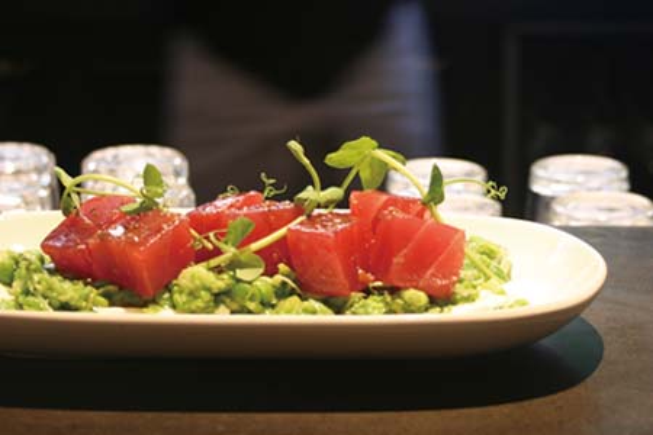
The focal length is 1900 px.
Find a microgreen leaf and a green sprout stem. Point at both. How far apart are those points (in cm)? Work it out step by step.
Microgreen leaf: at (350, 152), depth ≈ 82.5 cm
Green sprout stem: at (251, 245), depth ≈ 79.9 cm
Offset across the image ≈ 5.8 cm
Depth offset = 82.5 - 79.9 = 2.6 cm
Total distance = sqrt(offset across the image^2 + depth offset^2) = sqrt(5.8^2 + 2.6^2) = 6.4 cm
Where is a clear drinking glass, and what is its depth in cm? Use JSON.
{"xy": [134, 168], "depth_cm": 110.8}
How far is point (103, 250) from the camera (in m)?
0.803
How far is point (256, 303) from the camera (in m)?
0.789
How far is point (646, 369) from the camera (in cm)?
78.1
